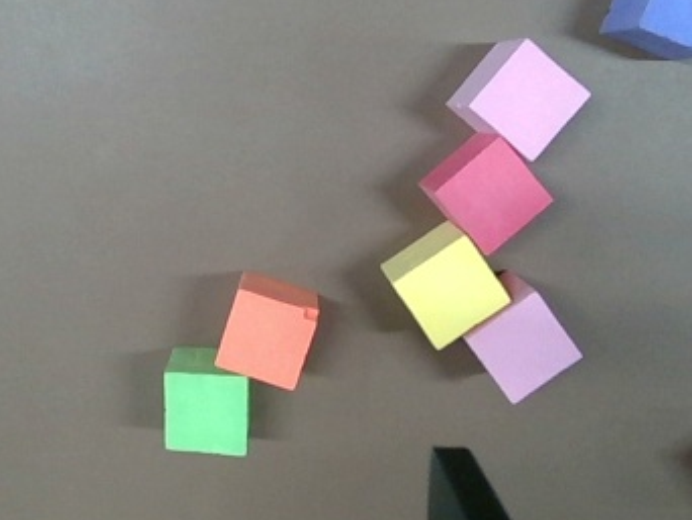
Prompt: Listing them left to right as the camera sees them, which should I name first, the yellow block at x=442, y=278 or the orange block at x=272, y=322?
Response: the orange block

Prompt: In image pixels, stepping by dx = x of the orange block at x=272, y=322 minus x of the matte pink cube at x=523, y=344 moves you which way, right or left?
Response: left

